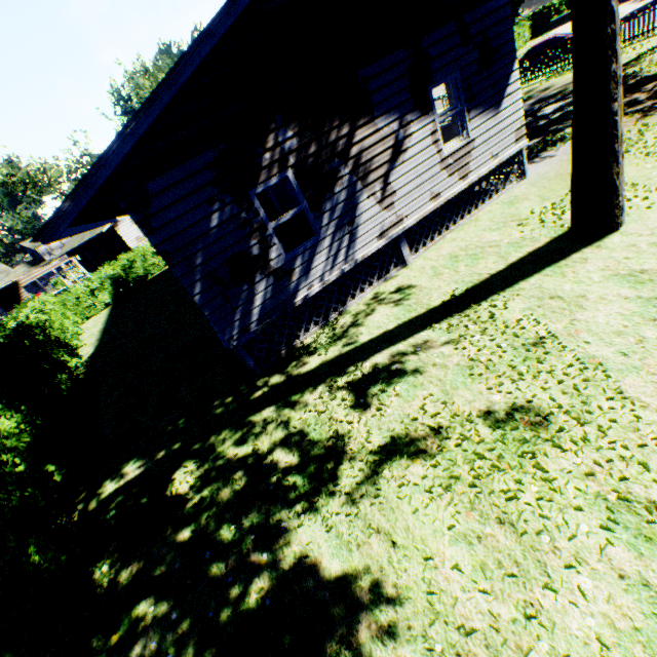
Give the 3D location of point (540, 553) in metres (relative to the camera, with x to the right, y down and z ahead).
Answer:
(2.05, 2.18, 3.18)

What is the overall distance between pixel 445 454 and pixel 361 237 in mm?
5414

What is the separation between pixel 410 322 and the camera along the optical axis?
22.8ft

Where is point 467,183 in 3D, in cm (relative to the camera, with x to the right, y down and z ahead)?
(379, -396, 895)

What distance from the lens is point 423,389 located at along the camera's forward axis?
539 centimetres

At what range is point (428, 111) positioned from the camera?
788 cm

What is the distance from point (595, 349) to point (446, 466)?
2.72 meters

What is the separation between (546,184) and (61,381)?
50.4ft

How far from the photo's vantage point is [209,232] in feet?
21.2

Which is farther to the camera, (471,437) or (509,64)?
(509,64)

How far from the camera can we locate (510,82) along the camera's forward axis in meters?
8.76

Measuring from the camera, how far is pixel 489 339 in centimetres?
557

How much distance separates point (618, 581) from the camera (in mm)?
2824

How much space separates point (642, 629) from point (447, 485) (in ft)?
5.94

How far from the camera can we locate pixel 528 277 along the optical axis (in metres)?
6.45

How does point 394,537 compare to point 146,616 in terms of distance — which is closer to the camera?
point 394,537

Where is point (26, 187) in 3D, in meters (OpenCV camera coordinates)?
(-52.72, -24.61, 57.28)

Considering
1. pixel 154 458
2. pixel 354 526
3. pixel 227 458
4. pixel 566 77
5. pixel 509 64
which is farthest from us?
pixel 566 77

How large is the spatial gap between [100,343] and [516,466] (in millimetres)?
19091

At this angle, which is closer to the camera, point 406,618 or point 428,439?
point 406,618

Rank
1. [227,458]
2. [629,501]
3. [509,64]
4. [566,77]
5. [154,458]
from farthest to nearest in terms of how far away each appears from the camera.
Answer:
[566,77] → [509,64] → [154,458] → [227,458] → [629,501]

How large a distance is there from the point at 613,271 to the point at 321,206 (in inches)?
220

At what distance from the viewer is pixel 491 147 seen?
910 cm
